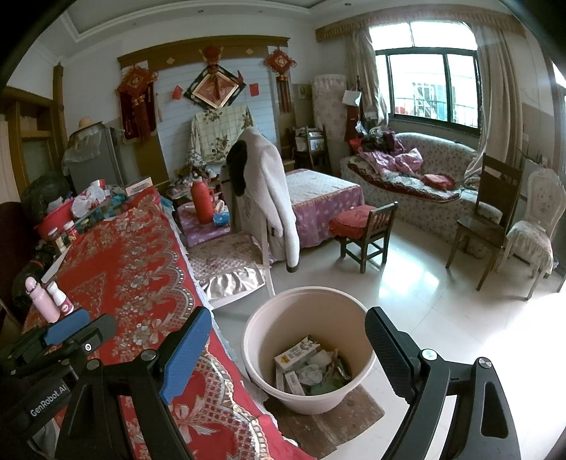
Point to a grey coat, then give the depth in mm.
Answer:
(272, 191), 765 mm

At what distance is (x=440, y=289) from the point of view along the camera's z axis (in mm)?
1265

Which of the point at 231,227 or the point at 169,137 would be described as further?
the point at 169,137

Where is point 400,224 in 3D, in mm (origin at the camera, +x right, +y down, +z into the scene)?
(1227, -293, 2071)

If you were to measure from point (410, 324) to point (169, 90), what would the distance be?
3.454 m

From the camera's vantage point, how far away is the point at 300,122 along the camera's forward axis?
316.1 cm

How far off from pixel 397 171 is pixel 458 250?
1.111 meters

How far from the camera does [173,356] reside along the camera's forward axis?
75 mm

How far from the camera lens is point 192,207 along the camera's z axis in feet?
5.910

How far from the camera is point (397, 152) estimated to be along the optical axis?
2.166m

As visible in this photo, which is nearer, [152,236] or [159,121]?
[152,236]

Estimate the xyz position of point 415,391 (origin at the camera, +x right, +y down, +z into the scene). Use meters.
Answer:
(0.050, 0.054, 0.060)

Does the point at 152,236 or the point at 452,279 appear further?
the point at 452,279

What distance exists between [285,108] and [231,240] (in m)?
2.801

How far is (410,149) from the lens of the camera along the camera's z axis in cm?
221.9

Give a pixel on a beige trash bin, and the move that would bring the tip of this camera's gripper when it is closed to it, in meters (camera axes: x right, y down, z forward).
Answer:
(283,329), offset (-0.005, 0.161, 0.404)

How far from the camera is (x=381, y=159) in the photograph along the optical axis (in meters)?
2.158

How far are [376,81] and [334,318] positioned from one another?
3.427 metres

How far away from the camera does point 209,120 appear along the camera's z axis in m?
2.367
